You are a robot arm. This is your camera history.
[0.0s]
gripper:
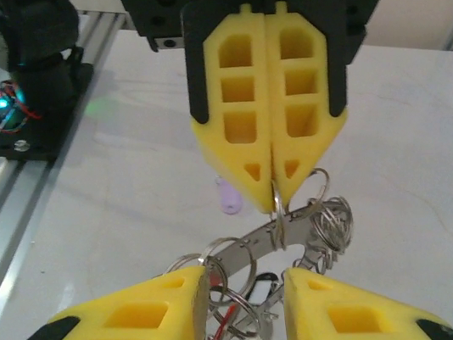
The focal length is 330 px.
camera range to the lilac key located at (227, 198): 35.0 cm
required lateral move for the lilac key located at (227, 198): left
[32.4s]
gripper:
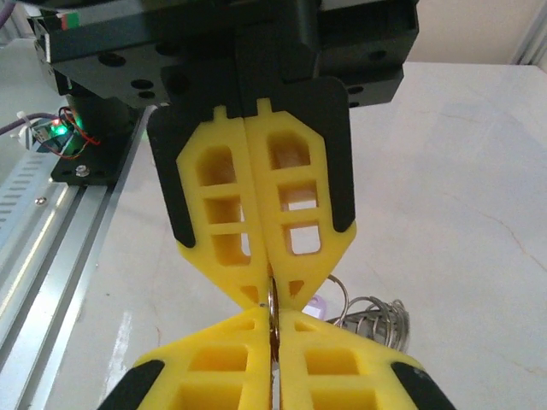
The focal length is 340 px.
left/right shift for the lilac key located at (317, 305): right: 3.5 cm
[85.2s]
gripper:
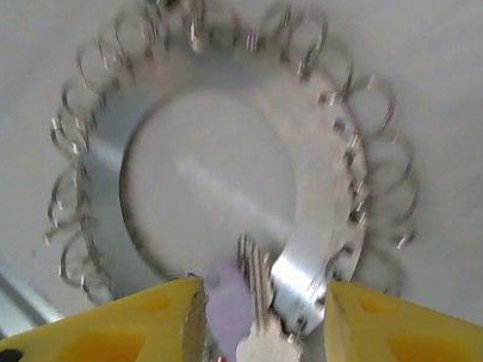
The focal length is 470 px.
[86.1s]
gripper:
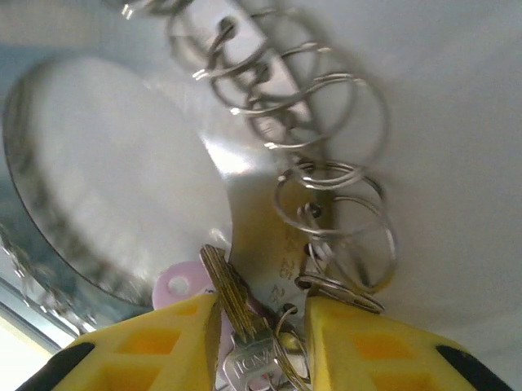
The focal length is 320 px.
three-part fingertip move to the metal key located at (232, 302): left: 0.9 cm, then up: 0.4 cm, then back: 0.1 cm
